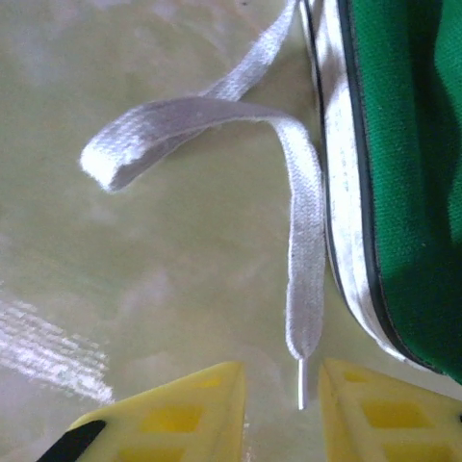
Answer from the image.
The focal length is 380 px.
> Estimate the sideways and vertical offset of the green canvas sneaker at (456, 271) from the gripper's line of sight. Answer in metres. Use signs: + is left and down.
(-0.042, -0.025)
> What depth does the camera see the green canvas sneaker at (456, 271) at? Answer in metres.
0.090
